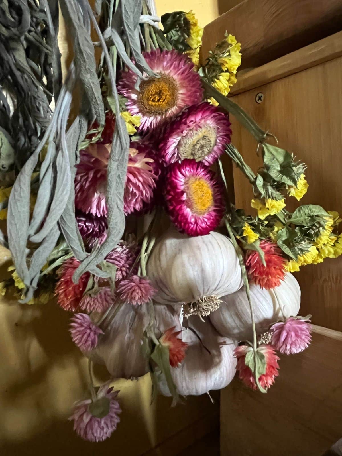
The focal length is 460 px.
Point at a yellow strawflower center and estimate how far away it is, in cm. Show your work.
Pixel: (158, 94)
Opposite edges: (142, 110), (173, 79)
Size in the image = sqrt((173 - 142)^2 + (110 - 79)^2) = 44 px
Physical size: about 2.7 cm
Depth = focal length * physical size / size in the image = 460 * 2.7 / 44 = 28.2 cm
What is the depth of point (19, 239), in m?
0.23
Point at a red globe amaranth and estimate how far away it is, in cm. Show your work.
Pixel: (68, 286)
Opposite edges: (68, 310), (72, 257)
Size in the image = sqrt((72 - 68)^2 + (310 - 257)^2) = 53 px
Physical size: about 3.3 cm
Depth = focal length * physical size / size in the image = 460 * 3.3 / 53 = 28.6 cm
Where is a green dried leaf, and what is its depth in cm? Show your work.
Pixel: (307, 215)
Opposite edges: (287, 220), (326, 211)
Size in the image = sqrt((326 - 287)^2 + (220 - 211)^2) = 40 px
Physical size: about 2.7 cm
Depth = focal length * physical size / size in the image = 460 * 2.7 / 40 = 31.1 cm
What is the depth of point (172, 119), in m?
0.28
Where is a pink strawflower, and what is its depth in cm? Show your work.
Pixel: (161, 88)
Opposite edges: (129, 111), (193, 65)
Size in the image = sqrt((193 - 129)^2 + (111 - 65)^2) = 79 px
Physical size: about 4.8 cm
Depth = focal length * physical size / size in the image = 460 * 4.8 / 79 = 27.9 cm
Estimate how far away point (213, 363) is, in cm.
32.3
